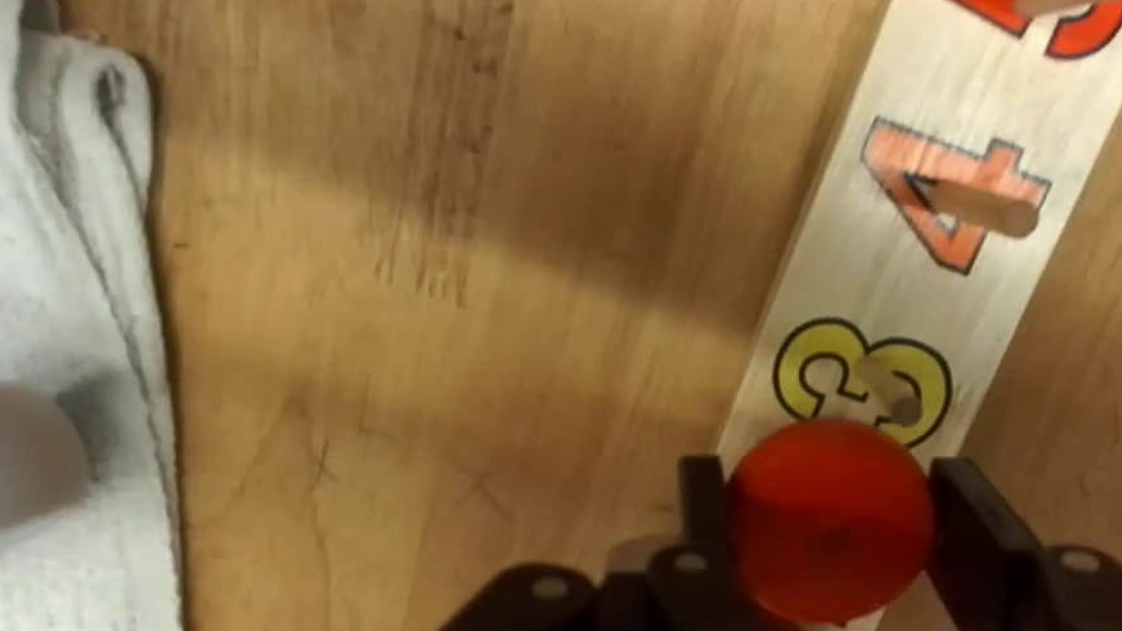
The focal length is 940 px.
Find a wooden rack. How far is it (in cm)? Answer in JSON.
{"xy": [861, 287], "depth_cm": 21.5}
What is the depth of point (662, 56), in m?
0.205
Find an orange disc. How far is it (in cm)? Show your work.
Position in the image: (833, 519)
Edges: (827, 418), (836, 624)
Apparent span = √((836 - 827)² + (624 - 418)²) = 206 px
Real span ≈ 3.6 cm
Distance from the camera = focal length · real span / apparent span = 940 · 3.6 / 206 = 16.4 cm
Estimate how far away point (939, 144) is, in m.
0.206
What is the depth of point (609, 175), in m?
0.213
